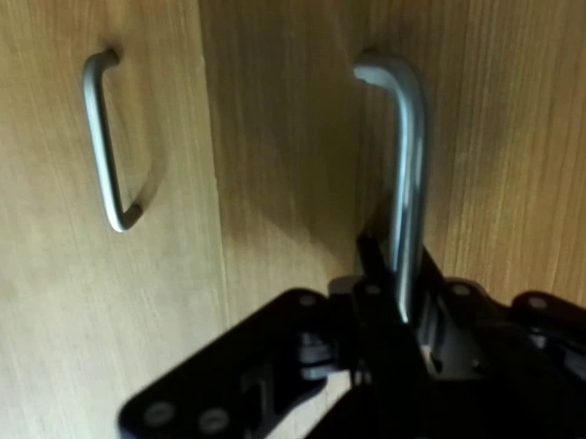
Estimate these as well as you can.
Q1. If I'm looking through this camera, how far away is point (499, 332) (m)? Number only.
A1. 0.10

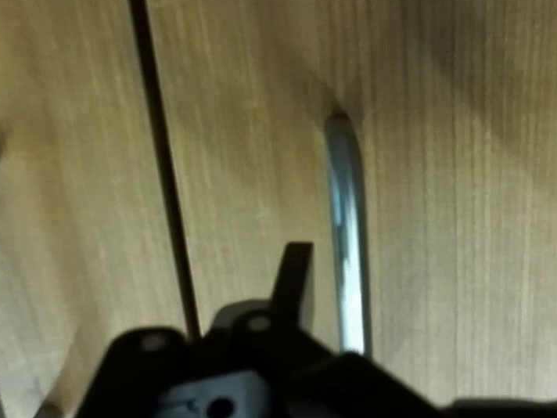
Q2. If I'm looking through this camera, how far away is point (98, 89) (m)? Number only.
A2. 0.18

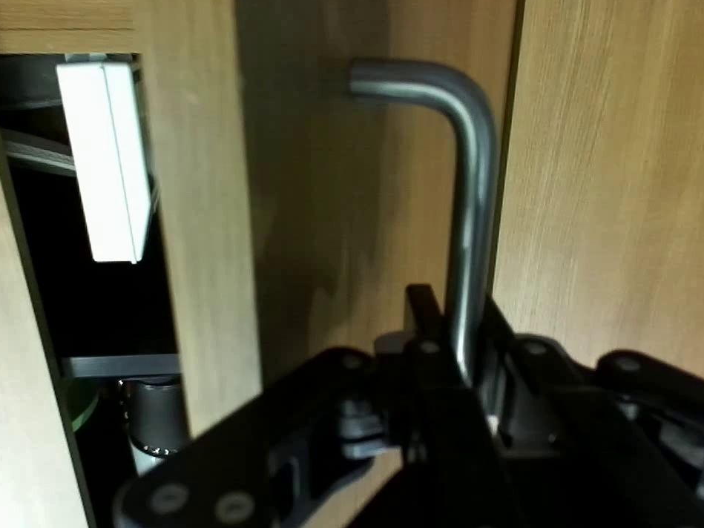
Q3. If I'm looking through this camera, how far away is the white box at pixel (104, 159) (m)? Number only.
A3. 0.48

